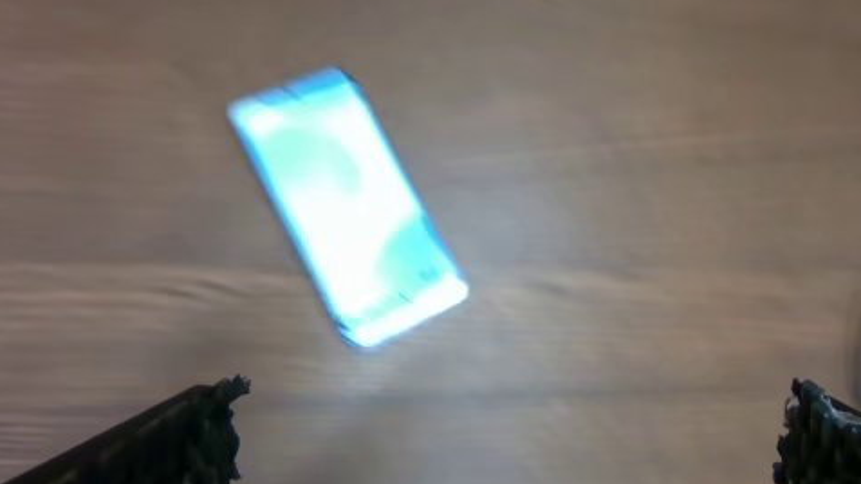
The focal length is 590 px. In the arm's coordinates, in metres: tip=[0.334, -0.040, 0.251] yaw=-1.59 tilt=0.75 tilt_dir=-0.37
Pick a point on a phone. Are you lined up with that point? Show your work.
Phone: pixel (367, 242)
Spot straight below the gripper: (373, 371)
Error right in the picture ≈ -0.008 m
Error up in the picture ≈ 0.074 m
Picture right, in the arm's axes = (cos(yaw), sin(yaw)) = (cos(-1.59), sin(-1.59)) = (-0.019, -1.000)
Picture up, in the arm's axes = (-sin(yaw), cos(yaw)) = (1.000, -0.019)
Move = error right × picture right + error up × picture up = -0.008 × (-0.019, -1.000) + 0.074 × (1.000, -0.019) = (0.074, 0.007) m
Target = tip + move = (0.334, -0.040) + (0.074, 0.007) = (0.408, -0.033) m
Distance to move = √(0.074² + 0.007²) = 0.074 m
Lined up (within 0.02 m)? 0.074 ≥ 0.02, so no
